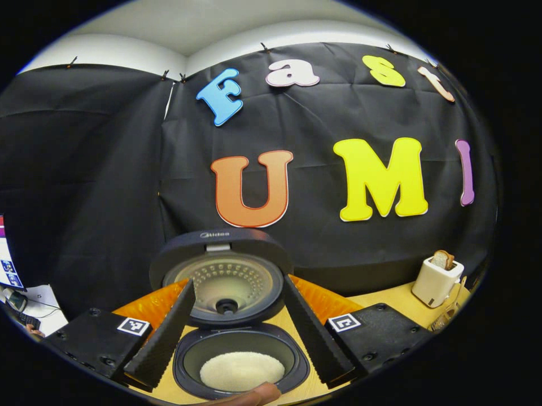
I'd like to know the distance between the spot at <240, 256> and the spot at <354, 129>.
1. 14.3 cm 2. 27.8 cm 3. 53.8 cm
3
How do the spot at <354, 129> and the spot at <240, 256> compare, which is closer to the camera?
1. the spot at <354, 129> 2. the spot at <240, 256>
2
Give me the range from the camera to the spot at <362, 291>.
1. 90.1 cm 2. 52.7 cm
2
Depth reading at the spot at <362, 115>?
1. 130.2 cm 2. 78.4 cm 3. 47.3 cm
3
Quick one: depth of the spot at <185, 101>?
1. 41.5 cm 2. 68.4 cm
2
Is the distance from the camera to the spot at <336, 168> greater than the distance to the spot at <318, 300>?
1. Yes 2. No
1
